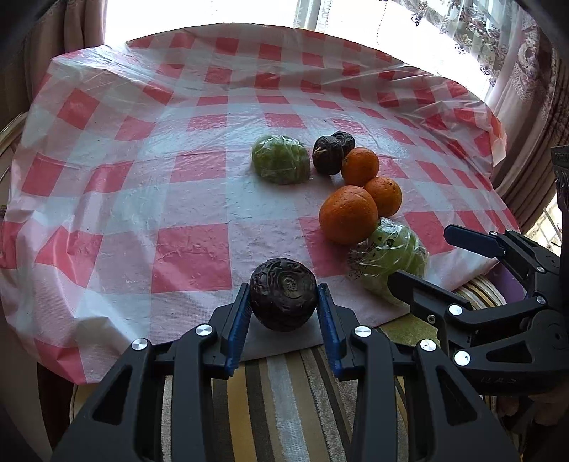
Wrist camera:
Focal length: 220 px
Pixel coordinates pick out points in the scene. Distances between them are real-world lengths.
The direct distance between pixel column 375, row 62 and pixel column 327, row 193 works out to 0.584 m.
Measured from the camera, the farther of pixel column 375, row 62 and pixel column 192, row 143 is pixel column 375, row 62.
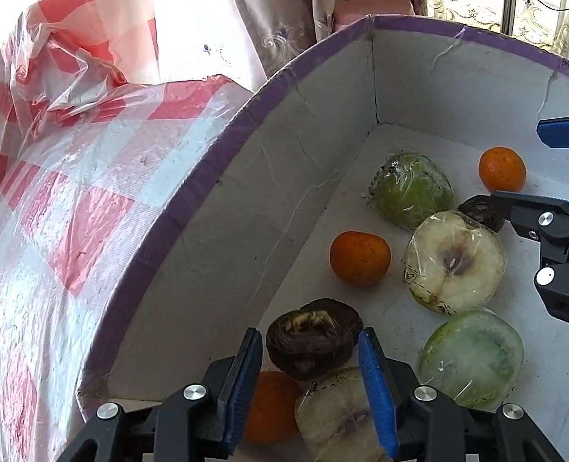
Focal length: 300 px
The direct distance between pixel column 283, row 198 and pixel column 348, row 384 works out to 0.115 m.
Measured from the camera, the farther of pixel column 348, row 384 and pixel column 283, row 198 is pixel column 283, row 198.
